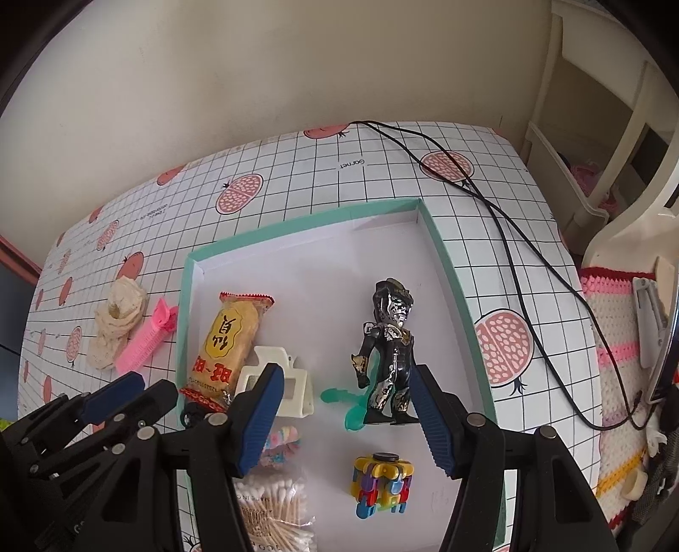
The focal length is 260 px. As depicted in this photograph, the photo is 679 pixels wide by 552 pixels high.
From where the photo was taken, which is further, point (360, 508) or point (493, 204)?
point (493, 204)

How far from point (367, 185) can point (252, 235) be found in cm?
13.6

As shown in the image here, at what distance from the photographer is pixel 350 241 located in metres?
0.237

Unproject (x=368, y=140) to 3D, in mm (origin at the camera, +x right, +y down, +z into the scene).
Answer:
(33, -214, 304)

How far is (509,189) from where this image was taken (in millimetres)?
246

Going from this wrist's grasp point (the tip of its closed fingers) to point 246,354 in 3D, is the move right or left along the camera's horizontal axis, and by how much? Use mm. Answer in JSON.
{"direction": "left", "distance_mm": 75}

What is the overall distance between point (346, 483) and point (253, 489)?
0.067 metres

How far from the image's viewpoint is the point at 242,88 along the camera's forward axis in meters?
0.297

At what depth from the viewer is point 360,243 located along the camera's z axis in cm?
23.5

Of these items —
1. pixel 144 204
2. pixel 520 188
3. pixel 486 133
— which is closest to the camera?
pixel 520 188

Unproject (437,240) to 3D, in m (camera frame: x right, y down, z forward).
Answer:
(0.076, -0.049, 0.201)

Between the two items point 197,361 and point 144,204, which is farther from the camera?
point 144,204

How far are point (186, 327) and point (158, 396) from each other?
10.1cm

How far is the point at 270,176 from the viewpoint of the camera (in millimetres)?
300

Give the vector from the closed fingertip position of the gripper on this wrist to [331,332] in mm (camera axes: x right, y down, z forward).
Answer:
(-11, -11, 77)

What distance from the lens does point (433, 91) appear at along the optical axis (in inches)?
11.93

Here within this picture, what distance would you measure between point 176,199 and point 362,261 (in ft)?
1.037

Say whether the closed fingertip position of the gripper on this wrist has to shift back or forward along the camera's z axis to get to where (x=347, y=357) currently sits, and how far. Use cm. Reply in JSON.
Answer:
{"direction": "forward", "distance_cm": 6.8}

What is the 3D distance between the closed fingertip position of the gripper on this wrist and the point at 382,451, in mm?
86

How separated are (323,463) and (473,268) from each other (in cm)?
20.5

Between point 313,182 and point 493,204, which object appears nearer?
point 493,204

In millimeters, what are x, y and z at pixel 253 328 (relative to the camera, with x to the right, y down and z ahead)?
(-70, 22, 192)

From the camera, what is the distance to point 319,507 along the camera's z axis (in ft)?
0.501

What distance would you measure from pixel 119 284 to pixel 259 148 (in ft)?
0.899

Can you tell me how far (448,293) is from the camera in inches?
7.76

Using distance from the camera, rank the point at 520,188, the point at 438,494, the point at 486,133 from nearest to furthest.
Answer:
the point at 438,494, the point at 520,188, the point at 486,133

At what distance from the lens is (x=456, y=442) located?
0.215 ft
